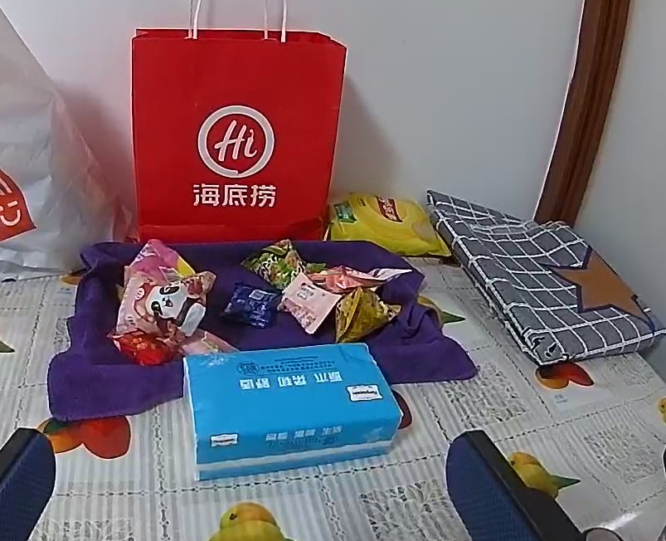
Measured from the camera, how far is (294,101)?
20.99 inches

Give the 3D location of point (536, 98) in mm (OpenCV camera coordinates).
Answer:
(340, -279, 759)

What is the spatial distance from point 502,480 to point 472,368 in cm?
43.3

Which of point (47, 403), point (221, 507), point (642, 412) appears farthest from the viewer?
point (642, 412)

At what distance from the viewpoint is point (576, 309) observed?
1.998 feet

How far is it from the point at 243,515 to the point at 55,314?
299 millimetres

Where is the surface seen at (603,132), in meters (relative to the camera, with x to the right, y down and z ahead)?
(0.462, -0.231, 0.752)

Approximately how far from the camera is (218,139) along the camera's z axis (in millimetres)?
537

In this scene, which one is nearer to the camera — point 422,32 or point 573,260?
point 422,32

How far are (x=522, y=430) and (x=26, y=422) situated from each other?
445 mm

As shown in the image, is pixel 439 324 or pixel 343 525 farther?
pixel 439 324

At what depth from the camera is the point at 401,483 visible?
379 millimetres

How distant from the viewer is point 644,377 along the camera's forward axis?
547 millimetres

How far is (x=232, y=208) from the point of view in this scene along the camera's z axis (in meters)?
0.585

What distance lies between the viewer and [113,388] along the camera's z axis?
37.9 centimetres

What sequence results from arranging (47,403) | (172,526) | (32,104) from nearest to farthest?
(172,526), (47,403), (32,104)

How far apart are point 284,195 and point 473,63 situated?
365mm

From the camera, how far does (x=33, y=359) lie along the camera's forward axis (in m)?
0.416

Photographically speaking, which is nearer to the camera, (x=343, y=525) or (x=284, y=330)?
(x=343, y=525)

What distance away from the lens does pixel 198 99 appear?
1.664 ft

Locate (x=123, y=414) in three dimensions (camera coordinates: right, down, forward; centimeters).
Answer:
(-17.2, 12.0, 38.5)

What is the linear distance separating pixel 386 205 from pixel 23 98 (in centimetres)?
48.7

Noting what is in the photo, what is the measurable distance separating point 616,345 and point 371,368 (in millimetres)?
359
